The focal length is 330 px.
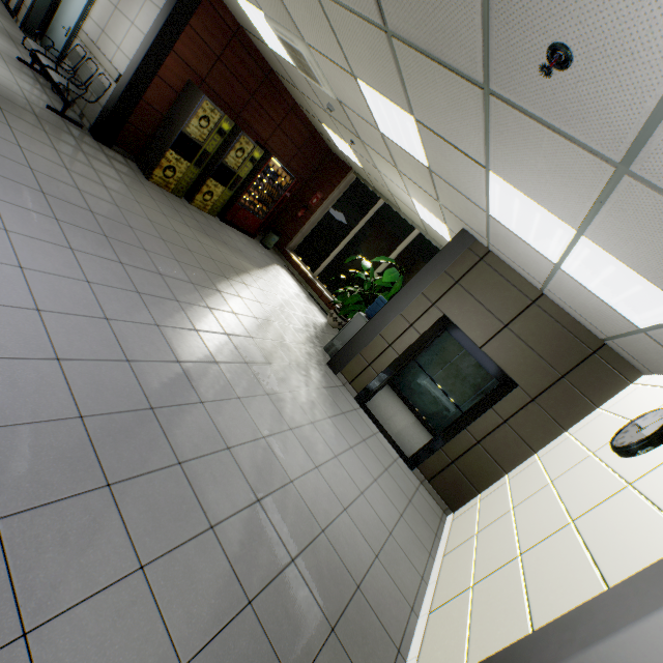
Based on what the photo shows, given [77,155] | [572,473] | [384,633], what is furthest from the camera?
[77,155]

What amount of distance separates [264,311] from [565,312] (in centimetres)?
464

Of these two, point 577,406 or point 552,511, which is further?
point 577,406

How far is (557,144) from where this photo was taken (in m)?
2.12

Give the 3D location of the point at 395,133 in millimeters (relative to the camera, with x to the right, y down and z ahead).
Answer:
(827, -2576, 4305)

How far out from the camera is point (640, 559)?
5.97 ft

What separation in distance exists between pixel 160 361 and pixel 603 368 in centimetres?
540

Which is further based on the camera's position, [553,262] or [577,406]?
[577,406]

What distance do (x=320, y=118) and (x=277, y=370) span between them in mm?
5905

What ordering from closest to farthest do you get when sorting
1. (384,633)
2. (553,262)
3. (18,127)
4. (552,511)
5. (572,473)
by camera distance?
(384,633), (552,511), (572,473), (553,262), (18,127)

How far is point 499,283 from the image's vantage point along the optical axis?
200 inches

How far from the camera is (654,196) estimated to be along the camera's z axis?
1.85 m

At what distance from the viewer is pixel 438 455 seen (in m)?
5.21

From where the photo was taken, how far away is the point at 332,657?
2164mm

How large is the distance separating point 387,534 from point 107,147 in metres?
7.93

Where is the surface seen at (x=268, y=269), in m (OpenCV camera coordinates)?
(-1.54, -1.52, 8.16)

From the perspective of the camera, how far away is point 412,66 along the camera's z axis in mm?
2715

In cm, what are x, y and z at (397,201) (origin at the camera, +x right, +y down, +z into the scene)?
(160, -316, 805)

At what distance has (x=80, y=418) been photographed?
2.13 m

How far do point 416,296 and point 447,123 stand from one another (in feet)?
9.49

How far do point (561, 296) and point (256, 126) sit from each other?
7372 mm

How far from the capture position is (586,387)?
449 centimetres
